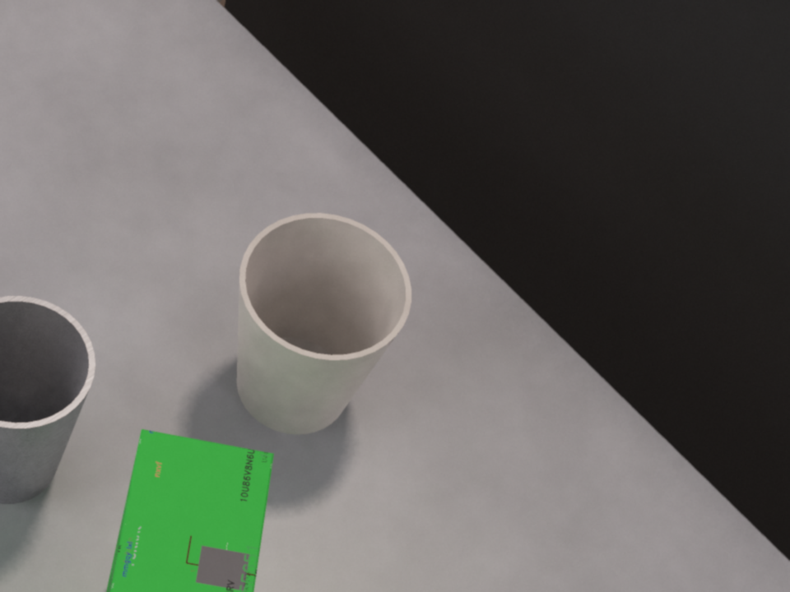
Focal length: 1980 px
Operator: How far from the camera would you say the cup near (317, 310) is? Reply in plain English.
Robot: The depth is 107.9cm.
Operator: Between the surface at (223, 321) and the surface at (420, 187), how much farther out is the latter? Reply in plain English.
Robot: 32.7cm, approximately.
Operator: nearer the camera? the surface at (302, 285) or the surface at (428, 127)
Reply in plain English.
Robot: The surface at (302, 285), it seems.
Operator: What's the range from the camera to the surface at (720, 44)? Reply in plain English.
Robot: It's roughly 112.9cm from the lens.
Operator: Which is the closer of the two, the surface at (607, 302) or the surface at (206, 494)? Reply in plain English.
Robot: The nearer one is the surface at (206, 494).
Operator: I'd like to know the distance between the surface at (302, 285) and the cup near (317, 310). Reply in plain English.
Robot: Just about 2.1cm.
